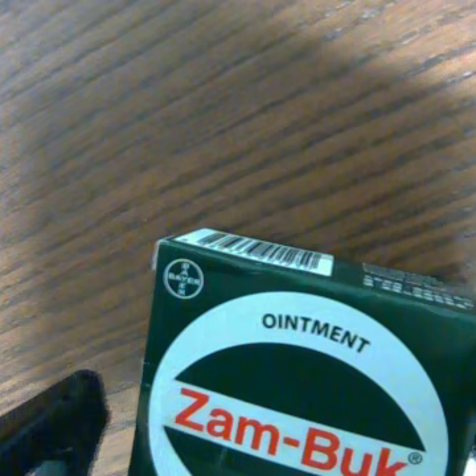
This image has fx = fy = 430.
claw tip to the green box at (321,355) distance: 2.9 cm
